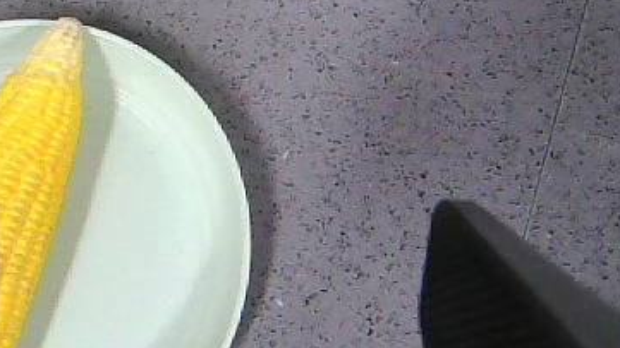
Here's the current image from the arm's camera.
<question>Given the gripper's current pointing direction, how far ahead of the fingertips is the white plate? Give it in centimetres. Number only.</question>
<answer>19.1</answer>
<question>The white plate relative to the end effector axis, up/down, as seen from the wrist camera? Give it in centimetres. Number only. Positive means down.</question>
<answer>+15.4</answer>
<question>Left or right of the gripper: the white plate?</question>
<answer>left</answer>
